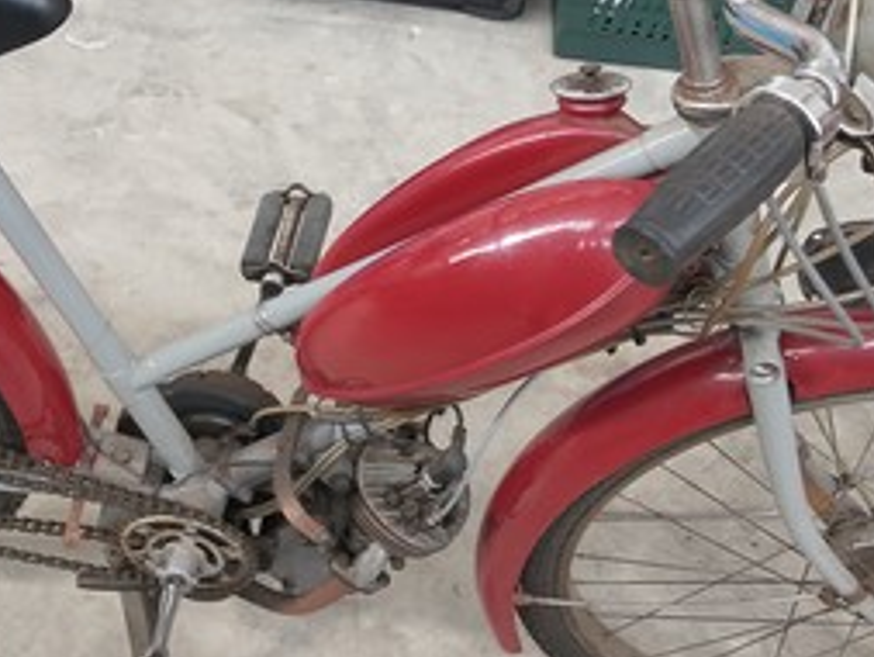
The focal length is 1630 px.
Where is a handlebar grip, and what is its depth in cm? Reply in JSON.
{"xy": [713, 191], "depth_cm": 100.2}
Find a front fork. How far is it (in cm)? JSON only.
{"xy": [792, 475], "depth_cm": 134.9}
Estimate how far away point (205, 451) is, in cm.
155.2
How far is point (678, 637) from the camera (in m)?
1.703
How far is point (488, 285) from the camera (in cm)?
122.3
